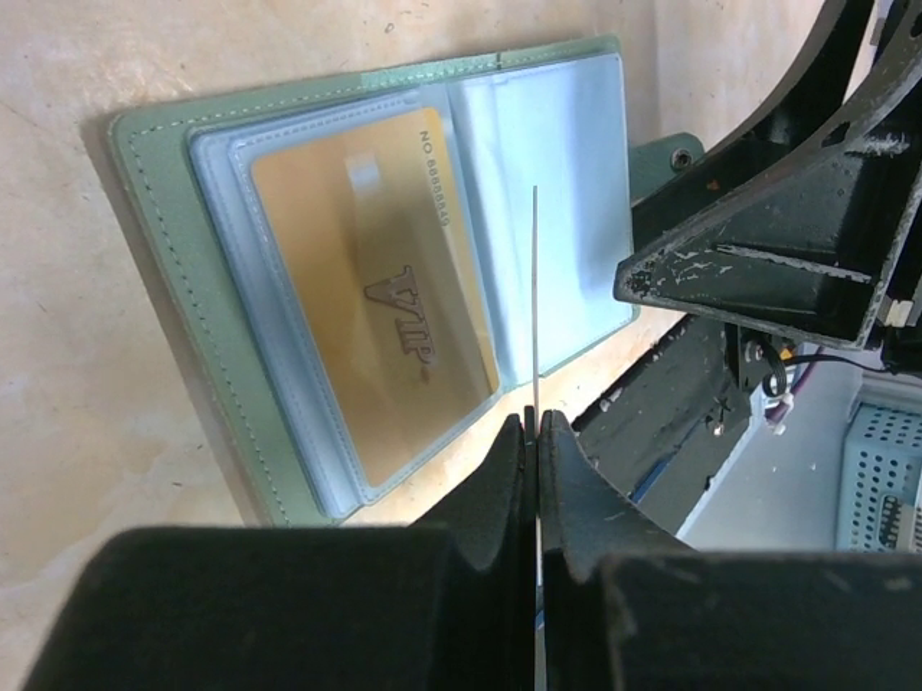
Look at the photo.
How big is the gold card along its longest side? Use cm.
8.4 cm
